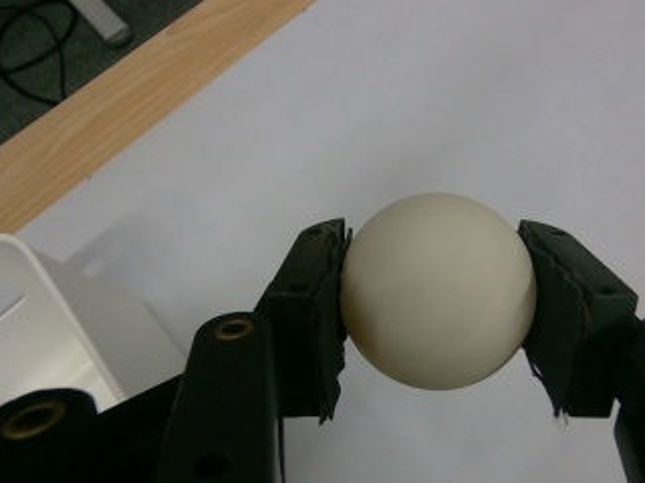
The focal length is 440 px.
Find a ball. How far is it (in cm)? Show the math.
Location: (436, 278)
Endpoints: (341, 291), (535, 291)
Apparent span = 535 - 341 = 194 px
Real span ≈ 3.9 cm
Distance = focal length · real span / apparent span = 440 · 3.9 / 194 = 8.8 cm
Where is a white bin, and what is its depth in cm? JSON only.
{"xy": [81, 335], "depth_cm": 16.0}
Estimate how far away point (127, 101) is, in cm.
34.7
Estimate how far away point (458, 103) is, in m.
0.299
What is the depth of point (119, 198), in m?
0.290
